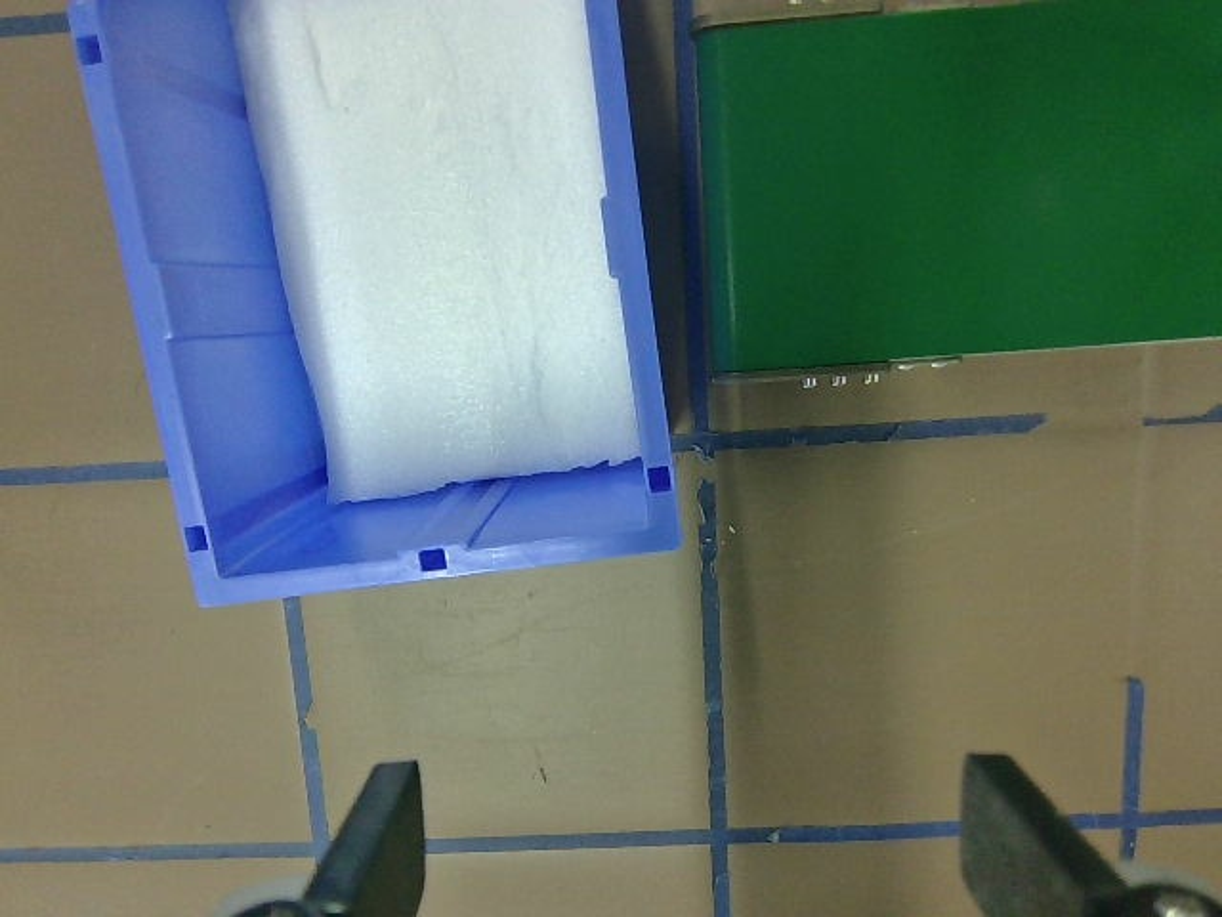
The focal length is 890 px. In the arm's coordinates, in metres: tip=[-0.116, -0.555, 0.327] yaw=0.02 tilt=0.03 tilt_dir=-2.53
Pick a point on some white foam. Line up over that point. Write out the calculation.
White foam: pixel (426, 128)
Going straight down, the gripper lands at: (664, 541)
Offset right in the picture ~ -0.110 m
Offset up in the picture ~ 0.184 m
Picture right, in the arm's axes = (cos(yaw), sin(yaw)) = (cos(0.02), sin(0.02)) = (1.000, 0.020)
Picture up, in the arm's axes = (-sin(yaw), cos(yaw)) = (-0.020, 1.000)
Move = offset right * picture right + offset up * picture up = -0.110 * (1.000, 0.020) + 0.184 * (-0.020, 1.000) = (-0.114, 0.182) m
Goal = tip + move = (-0.116, -0.555) + (-0.114, 0.182) = (-0.230, -0.373) m
Length of the move = sqrt((-0.114)**2 + 0.182**2) = 0.215 m
Lined up to begin with (within 0.02 m)? 0.215 >= 0.02, so no
